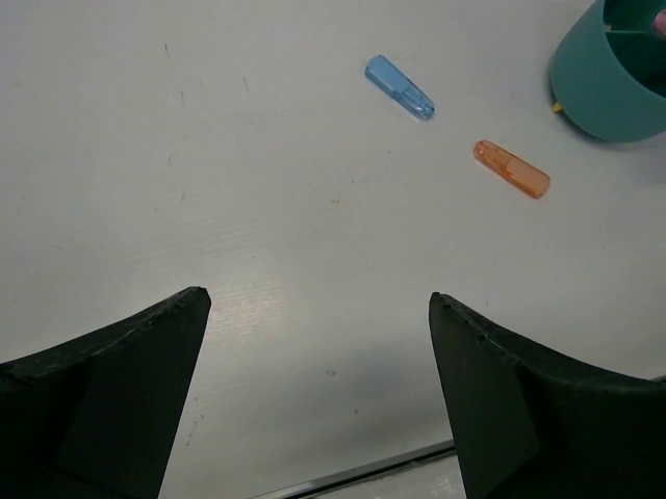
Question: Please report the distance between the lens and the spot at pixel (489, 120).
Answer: 17.2 in

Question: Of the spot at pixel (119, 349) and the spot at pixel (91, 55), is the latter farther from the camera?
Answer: yes

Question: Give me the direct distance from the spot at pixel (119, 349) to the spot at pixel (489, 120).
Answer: 17.3 in

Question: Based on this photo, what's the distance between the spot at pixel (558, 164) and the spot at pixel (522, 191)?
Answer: 2.2 in

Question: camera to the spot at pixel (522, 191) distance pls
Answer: 16.6 in

